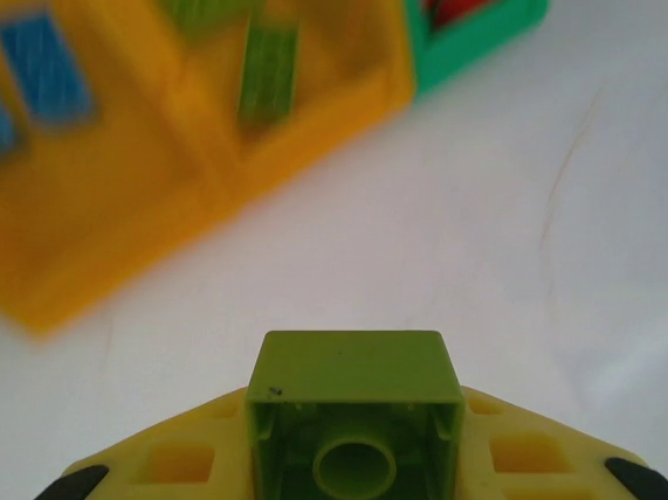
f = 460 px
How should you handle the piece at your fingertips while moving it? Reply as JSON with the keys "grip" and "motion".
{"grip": "keep a steady, moderate squeeze on its two opposite sides", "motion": "move smoothly and avoid knocking it against the containers"}
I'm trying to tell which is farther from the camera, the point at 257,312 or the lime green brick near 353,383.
the point at 257,312
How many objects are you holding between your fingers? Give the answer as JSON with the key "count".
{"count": 1}
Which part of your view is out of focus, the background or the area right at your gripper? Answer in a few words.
The background is blurry.
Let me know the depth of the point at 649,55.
34.9 centimeters
